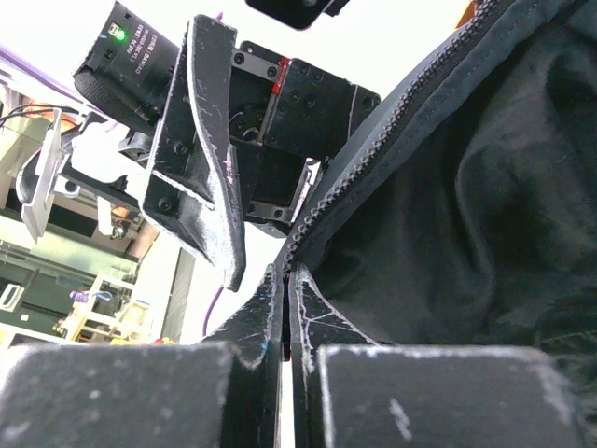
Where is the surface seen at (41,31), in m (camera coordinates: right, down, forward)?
(-0.409, -0.306, 0.630)

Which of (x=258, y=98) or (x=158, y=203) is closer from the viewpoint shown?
(x=158, y=203)

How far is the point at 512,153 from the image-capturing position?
0.226 m

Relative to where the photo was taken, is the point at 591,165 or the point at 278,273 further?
the point at 591,165

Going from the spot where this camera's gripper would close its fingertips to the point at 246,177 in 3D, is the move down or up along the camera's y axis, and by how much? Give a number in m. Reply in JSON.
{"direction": "up", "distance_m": 0.044}

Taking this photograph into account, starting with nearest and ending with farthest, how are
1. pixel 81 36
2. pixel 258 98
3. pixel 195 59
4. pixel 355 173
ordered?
pixel 355 173, pixel 195 59, pixel 258 98, pixel 81 36

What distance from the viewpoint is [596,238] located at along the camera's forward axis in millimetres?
219

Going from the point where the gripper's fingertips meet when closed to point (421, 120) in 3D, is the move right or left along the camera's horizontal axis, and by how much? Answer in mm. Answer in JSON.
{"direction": "right", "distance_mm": 53}

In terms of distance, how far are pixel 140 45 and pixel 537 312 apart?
28.9 cm

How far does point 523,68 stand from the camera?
0.215 m

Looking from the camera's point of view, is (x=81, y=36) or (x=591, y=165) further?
(x=81, y=36)

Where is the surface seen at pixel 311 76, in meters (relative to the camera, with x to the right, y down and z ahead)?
(0.007, -0.083, 0.227)

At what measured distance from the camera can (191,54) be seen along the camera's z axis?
6.99 inches

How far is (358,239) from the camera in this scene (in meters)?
0.223

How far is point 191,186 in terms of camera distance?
7.45 inches

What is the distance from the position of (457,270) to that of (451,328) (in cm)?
3.6

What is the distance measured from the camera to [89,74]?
240mm

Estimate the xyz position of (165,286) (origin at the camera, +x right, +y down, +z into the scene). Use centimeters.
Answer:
(-152.9, 71.3, 460.3)

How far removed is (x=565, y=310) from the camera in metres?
0.227

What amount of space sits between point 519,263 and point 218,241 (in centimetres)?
18.3

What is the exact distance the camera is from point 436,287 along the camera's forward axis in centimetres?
23.9

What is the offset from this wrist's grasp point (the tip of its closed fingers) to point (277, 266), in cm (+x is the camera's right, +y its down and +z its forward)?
(-0.3, -0.3, -1.2)

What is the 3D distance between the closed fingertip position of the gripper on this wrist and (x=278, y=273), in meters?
0.020

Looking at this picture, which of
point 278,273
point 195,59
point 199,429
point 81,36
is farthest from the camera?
point 81,36

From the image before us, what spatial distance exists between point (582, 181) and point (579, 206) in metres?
0.014

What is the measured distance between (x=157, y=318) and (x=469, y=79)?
460.7cm

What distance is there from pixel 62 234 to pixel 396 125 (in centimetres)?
550.8
